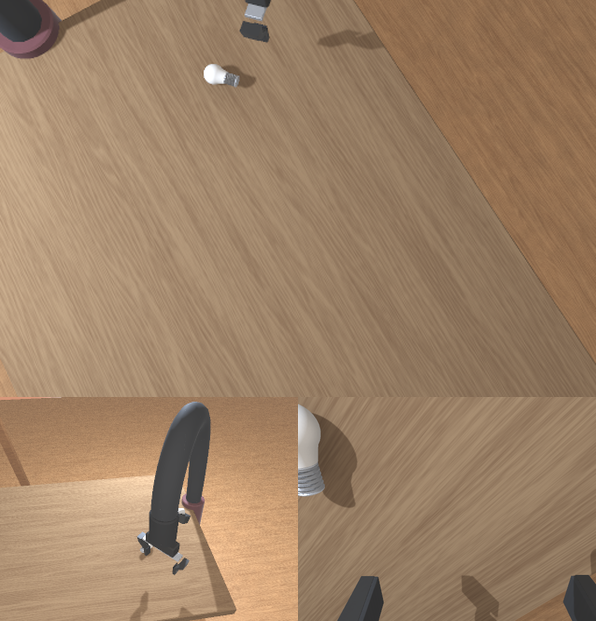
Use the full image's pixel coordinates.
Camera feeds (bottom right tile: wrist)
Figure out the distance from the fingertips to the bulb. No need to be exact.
Something like 11 centimeters.
